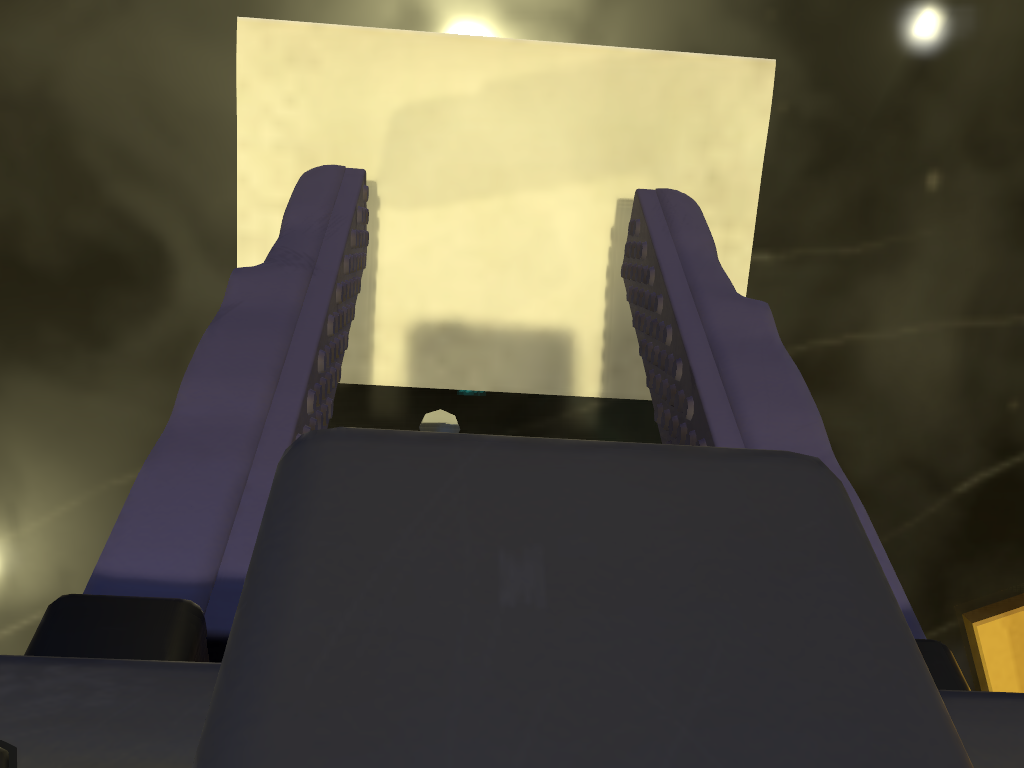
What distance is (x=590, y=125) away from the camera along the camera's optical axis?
0.593ft

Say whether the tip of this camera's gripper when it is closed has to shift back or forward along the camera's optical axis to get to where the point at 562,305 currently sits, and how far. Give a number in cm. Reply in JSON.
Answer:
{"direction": "forward", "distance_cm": 2.3}

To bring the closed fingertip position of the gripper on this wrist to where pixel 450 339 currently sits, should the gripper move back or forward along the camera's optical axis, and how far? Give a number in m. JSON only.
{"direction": "forward", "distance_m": 0.024}

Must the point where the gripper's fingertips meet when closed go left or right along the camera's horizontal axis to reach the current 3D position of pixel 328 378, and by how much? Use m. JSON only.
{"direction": "left", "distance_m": 0.022}

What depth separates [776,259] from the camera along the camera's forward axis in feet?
0.623

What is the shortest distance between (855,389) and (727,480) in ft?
0.524

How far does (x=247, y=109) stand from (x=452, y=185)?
0.041 m

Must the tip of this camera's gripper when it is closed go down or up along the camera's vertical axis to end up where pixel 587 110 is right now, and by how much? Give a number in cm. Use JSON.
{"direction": "up", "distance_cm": 2.4}

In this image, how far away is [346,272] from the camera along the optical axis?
13.7 centimetres

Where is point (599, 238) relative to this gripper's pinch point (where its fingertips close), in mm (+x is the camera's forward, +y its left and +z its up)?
(20, -20, 0)

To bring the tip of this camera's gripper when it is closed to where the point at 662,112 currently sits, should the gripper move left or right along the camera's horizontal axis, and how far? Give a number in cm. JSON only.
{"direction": "right", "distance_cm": 3.1}

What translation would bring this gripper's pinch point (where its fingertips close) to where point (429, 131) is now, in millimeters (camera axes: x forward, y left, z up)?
(14, 13, 20)

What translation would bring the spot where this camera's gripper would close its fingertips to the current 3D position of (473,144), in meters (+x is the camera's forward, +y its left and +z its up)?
(0.015, 0.005, 0.017)

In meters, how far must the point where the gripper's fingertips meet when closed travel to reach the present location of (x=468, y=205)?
0.019

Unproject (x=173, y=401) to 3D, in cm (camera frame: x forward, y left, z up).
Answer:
(19.1, 6.9, -0.4)

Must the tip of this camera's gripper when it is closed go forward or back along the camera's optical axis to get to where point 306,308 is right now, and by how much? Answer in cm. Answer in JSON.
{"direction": "back", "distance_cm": 4.5}

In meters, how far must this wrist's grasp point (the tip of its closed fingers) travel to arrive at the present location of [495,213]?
0.019

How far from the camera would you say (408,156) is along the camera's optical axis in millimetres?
181

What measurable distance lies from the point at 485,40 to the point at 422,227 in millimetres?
37

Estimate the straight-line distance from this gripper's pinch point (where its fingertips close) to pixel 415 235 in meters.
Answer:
0.025
